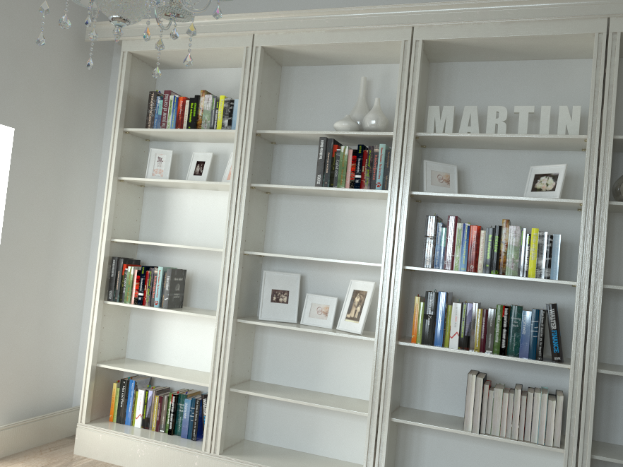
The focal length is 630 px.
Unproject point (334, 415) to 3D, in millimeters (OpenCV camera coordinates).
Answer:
(139, 1106, 3815)

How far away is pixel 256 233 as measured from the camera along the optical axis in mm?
3942

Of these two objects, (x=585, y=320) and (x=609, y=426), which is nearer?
(x=585, y=320)

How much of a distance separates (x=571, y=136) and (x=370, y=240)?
1269 mm

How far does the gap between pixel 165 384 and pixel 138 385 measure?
0.68ft

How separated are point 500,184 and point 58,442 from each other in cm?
330

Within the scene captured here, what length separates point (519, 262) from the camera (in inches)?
128

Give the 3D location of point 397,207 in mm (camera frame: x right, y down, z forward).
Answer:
(468, -143, 3426)

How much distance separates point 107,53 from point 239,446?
2912mm

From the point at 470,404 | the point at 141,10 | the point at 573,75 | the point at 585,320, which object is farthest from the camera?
the point at 573,75

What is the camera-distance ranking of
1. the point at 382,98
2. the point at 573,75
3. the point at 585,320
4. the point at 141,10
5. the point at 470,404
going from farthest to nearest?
the point at 382,98
the point at 573,75
the point at 470,404
the point at 585,320
the point at 141,10

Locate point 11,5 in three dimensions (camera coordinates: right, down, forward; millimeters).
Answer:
(-1796, -1366, 3712)

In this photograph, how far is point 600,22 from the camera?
3.12 meters

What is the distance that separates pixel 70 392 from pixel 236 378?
1424mm

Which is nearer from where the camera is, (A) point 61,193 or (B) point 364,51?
(B) point 364,51

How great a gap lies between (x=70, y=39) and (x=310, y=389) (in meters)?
2.80

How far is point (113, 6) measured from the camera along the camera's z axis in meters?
1.68

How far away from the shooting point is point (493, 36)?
3.29 m

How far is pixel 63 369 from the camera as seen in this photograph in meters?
4.36

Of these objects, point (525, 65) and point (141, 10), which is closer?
point (141, 10)

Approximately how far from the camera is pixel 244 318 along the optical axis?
378 centimetres

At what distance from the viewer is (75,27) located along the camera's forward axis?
4.22 metres

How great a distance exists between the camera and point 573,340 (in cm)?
305
